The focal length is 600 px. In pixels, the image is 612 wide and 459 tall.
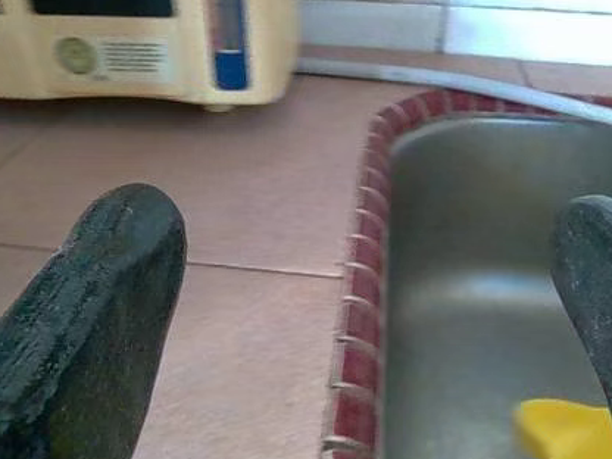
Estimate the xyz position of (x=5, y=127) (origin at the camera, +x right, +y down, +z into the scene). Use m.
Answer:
(-0.167, -0.057, 0.331)

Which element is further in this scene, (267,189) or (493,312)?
(493,312)

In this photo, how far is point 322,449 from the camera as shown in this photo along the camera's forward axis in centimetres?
17.1

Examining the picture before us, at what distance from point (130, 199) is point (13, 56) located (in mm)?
257

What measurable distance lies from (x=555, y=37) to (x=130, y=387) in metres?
0.436

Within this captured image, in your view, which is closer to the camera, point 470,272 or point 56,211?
point 56,211

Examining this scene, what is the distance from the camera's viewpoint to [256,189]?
286 mm

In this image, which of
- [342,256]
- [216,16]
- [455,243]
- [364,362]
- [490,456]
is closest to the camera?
[364,362]

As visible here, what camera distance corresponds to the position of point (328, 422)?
7.04 inches

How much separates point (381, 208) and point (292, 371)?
0.360 ft

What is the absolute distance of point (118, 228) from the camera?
0.277ft

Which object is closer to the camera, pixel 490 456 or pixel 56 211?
pixel 56 211

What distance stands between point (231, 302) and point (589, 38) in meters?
0.354

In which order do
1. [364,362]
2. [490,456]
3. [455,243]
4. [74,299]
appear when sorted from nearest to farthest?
[74,299] < [364,362] < [490,456] < [455,243]

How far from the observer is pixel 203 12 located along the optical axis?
0.281 meters

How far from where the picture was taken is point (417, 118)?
0.364 metres

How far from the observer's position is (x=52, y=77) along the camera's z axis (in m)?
0.307

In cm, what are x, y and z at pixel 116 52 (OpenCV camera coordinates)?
(-9.5, -8.9, 29.5)

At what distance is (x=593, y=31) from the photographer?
1.372ft

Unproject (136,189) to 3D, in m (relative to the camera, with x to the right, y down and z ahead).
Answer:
(-0.028, -0.007, 0.097)

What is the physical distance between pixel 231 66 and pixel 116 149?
7.7cm

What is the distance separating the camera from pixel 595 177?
1.249ft
